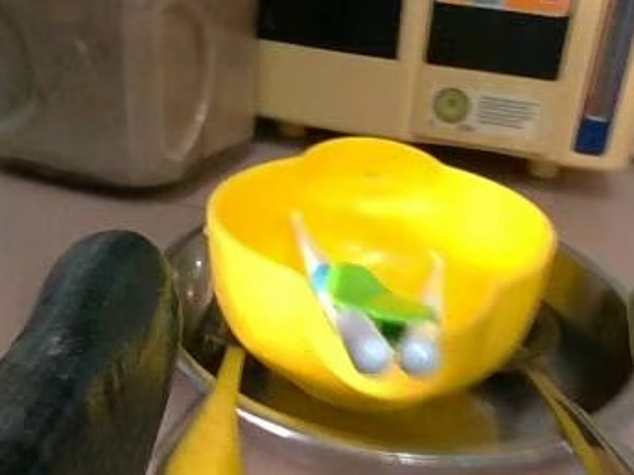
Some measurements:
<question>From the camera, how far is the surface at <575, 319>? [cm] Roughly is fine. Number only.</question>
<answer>26</answer>
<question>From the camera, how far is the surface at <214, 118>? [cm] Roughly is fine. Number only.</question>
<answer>38</answer>
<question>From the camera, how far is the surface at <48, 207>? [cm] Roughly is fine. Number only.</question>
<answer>35</answer>
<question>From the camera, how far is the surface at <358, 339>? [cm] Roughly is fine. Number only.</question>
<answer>14</answer>
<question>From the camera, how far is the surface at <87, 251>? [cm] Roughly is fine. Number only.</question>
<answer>9</answer>
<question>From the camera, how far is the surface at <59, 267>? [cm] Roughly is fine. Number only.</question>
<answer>9</answer>
